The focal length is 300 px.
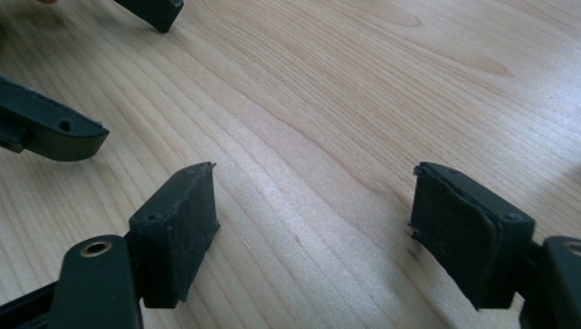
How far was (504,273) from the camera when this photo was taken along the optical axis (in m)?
0.065

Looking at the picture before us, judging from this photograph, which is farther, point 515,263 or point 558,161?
point 558,161

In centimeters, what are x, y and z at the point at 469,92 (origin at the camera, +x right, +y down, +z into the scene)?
(8.2, -3.3, 13.4)

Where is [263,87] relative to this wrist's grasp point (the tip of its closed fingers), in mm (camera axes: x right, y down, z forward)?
(-21, -44, 23)

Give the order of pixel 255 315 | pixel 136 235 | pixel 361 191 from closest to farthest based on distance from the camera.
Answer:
pixel 136 235 < pixel 255 315 < pixel 361 191

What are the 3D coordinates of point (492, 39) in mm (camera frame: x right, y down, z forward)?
(105, -65, 152)

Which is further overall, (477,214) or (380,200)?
(380,200)

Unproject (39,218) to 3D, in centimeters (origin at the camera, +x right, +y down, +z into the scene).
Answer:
(-8.9, 1.9, 10.5)

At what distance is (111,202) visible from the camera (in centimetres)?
10.8

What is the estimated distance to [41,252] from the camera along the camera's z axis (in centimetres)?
9.9

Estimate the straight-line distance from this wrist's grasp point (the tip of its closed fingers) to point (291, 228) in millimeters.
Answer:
18

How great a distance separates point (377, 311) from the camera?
0.090 m

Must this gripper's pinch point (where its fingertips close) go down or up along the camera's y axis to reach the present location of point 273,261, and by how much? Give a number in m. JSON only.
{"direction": "down", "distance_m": 0.023}

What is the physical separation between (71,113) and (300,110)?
0.083 meters

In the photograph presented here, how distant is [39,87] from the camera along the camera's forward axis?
136mm

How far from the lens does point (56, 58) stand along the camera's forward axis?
0.146 meters

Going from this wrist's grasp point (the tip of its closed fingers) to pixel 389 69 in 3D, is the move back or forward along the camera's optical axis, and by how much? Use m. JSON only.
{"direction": "forward", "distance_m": 0.029}

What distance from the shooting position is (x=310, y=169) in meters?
0.115

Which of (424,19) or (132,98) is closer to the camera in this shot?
(132,98)

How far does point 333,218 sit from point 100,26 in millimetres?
158

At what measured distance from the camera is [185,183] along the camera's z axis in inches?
2.91

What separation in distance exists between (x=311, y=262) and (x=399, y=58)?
0.107 meters

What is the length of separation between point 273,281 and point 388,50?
12.2 centimetres

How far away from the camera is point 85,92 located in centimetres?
13.5

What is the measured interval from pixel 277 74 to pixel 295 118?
0.027m

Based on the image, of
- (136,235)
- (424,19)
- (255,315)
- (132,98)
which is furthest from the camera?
(424,19)

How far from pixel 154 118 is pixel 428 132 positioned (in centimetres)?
11.6
